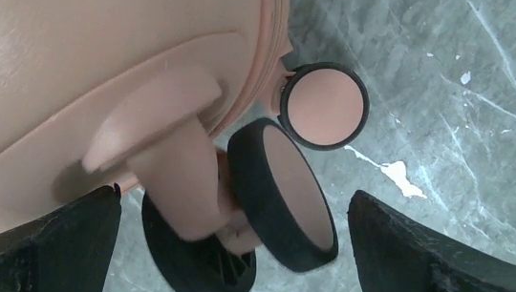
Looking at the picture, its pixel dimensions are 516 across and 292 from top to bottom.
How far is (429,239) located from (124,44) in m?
0.087

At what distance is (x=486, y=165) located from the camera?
293mm

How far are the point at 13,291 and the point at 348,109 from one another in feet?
0.677

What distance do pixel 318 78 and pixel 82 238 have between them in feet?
0.564

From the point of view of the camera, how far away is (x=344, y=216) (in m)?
0.325

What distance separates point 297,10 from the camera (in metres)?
0.287

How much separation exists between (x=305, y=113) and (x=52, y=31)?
0.576 feet

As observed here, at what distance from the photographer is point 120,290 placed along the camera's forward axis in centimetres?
39.1

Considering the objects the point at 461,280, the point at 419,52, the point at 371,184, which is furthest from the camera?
the point at 371,184

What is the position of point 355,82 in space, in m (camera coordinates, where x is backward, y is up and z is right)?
(-0.250, 0.038, 0.058)

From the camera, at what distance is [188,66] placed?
115 millimetres

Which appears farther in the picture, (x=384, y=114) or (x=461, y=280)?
(x=384, y=114)

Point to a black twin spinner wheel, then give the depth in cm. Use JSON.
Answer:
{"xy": [280, 196], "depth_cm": 12.1}

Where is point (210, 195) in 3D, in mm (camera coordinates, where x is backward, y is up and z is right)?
(-118, -14, -14)

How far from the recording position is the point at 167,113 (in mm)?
107

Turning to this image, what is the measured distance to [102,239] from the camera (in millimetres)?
130

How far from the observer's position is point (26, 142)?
0.329ft

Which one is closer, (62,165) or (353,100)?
(62,165)
